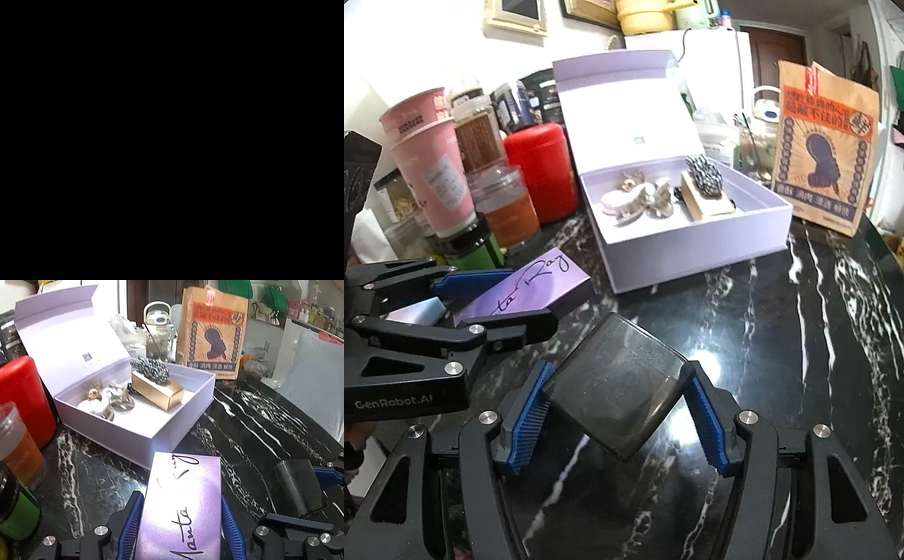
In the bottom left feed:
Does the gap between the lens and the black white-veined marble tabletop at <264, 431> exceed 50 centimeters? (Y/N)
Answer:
N
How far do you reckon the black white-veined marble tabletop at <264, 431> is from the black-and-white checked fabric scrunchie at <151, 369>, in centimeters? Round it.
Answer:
23 centimeters
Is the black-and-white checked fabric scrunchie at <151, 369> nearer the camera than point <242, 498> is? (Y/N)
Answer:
N
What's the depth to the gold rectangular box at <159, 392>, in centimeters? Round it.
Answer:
32 centimeters
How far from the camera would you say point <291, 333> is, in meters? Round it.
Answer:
1.33 meters
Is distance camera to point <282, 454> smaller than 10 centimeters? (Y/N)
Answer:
N
